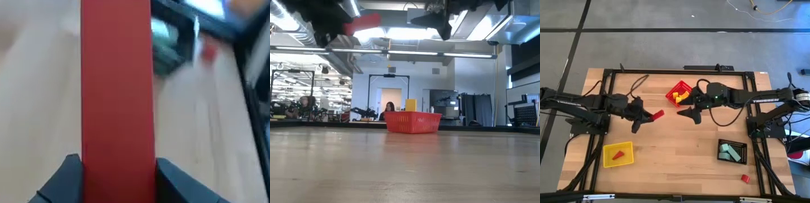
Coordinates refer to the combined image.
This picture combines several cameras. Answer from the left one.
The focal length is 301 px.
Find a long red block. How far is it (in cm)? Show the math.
Position in the image: (116, 87)
Edge pixels: (82, 104), (153, 103)
Size in the image = √((153 - 82)² + (104 - 103)²) = 71 px
Real size ≈ 2.3 cm
Depth = focal length × real size / size in the image = 301 × 2.3 / 71 = 9.8 cm
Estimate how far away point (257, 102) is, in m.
0.586
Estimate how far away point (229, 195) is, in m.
0.432
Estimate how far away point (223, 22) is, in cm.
68.6
